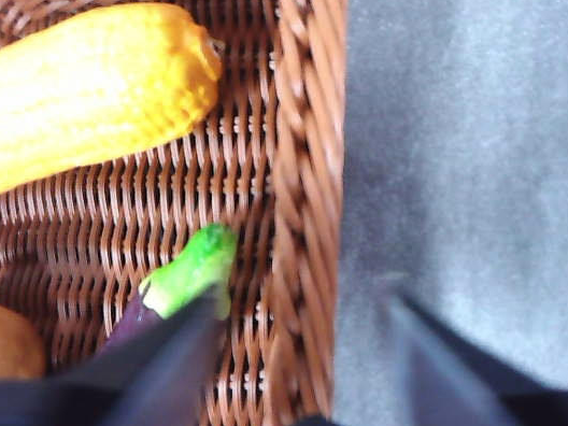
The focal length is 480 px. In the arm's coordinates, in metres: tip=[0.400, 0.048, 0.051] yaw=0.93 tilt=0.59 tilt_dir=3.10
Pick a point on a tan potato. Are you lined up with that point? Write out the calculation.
Tan potato: at (0, 344)
Where the gripper would land: (308, 292)
Error right in the image ≈ -0.097 m
Error up in the image ≈ -0.019 m
Image right, in the arm's axes = (cos(yaw), sin(yaw)) = (cos(0.93), sin(0.93)) = (0.598, 0.802)
Image up, in the arm's axes = (-sin(yaw), cos(yaw)) = (-0.802, 0.598)
Move = error right × image right + error up × image up = -0.097 × (0.598, 0.802) + (-0.019) × (-0.802, 0.598) = (-0.043, -0.089) m
Goal = tip + move = (0.400, 0.048) + (-0.043, -0.089) = (0.357, -0.041) m
Length of the move = √((-0.043)² + (-0.089)²) = 0.099 m
Lined up (within 0.02 m)? 0.099 ≥ 0.02, so no
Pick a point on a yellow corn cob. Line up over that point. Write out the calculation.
Yellow corn cob: at (112, 82)
Where the gripper would land: (308, 292)
Error right in the image ≈ -0.048 m
Error up in the image ≈ 0.056 m
Image right, in the arm's axes = (cos(yaw), sin(yaw)) = (cos(0.93), sin(0.93)) = (0.598, 0.802)
Image up, in the arm's axes = (-sin(yaw), cos(yaw)) = (-0.802, 0.598)
Move = error right × image right + error up × image up = -0.048 × (0.598, 0.802) + 0.056 × (-0.802, 0.598) = (-0.074, -0.005) m
Goal = tip + move = (0.400, 0.048) + (-0.074, -0.005) = (0.326, 0.043) m
Length of the move = √((-0.074)² + (-0.005)²) = 0.074 m
Lined up before the move (within 0.02 m)? 0.074 ≥ 0.02, so no
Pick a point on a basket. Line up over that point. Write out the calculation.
Basket: at (59, 249)
Where the gripper would land: (308, 292)
Error right in the image ≈ -0.108 m
Error up in the image ≈ 0.011 m
Image right, in the arm's axes = (cos(yaw), sin(yaw)) = (cos(0.93), sin(0.93)) = (0.598, 0.802)
Image up, in the arm's axes = (-sin(yaw), cos(yaw)) = (-0.802, 0.598)
Move = error right × image right + error up × image up = -0.108 × (0.598, 0.802) + 0.011 × (-0.802, 0.598) = (-0.073, -0.080) m
Goal = tip + move = (0.400, 0.048) + (-0.073, -0.080) = (0.327, -0.032) m
Length of the move = √((-0.073)² + (-0.080)²) = 0.108 m
Lined up before the move (within 0.02 m)? 0.108 ≥ 0.02, so no
